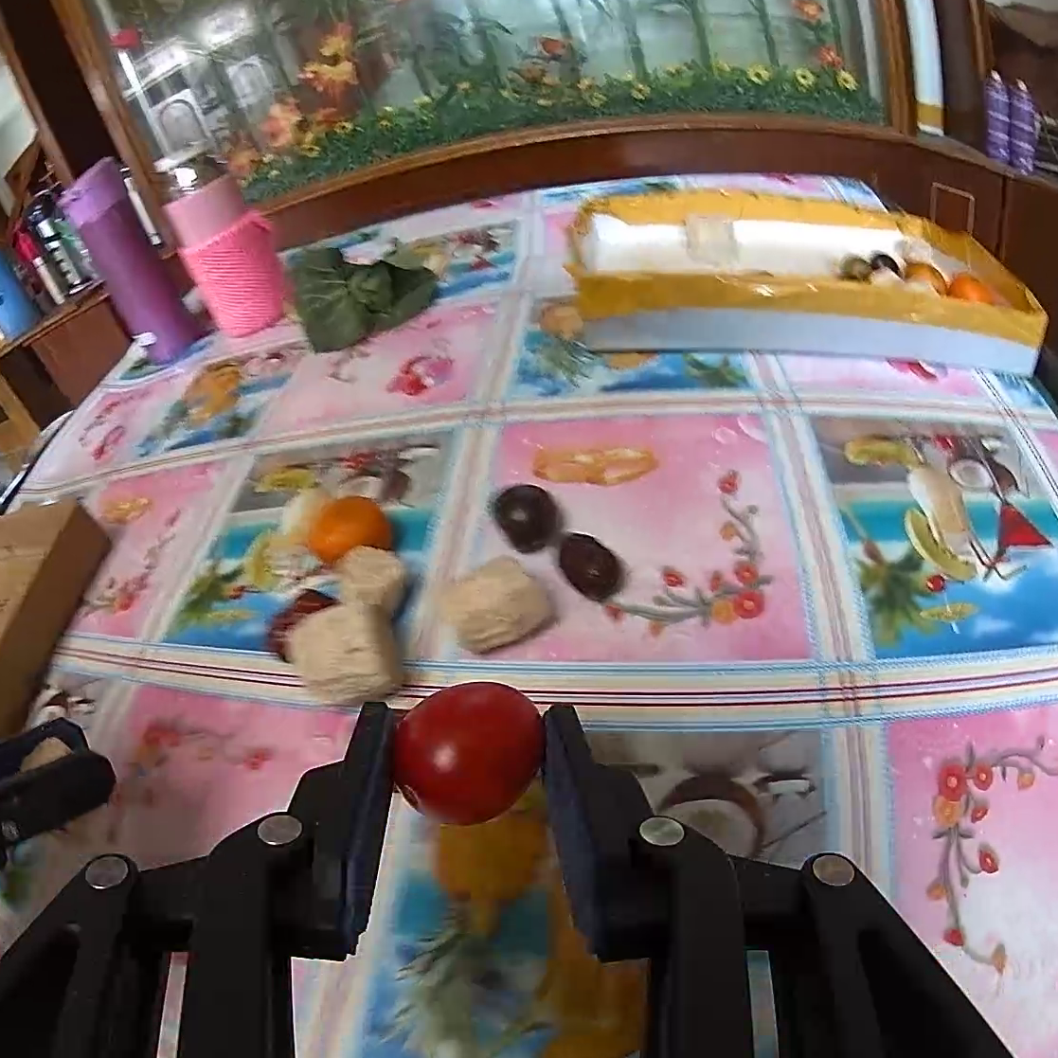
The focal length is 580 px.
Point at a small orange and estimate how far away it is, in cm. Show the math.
Position in the image: (352, 523)
Edges: (306, 539), (387, 517)
Size in pixels = √((387 − 306)² + (539 − 517)²) = 84 px
True size ≈ 3.4 cm
Distance from the camera = focal length × true size ÷ size in pixels = 580 × 3.4 ÷ 84 = 23.5 cm
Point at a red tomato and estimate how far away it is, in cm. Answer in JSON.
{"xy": [468, 749], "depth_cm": 10.6}
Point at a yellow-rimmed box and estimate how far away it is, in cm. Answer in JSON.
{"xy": [631, 309], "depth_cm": 26.9}
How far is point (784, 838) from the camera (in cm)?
13.2
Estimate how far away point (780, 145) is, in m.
0.827
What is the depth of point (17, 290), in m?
1.288
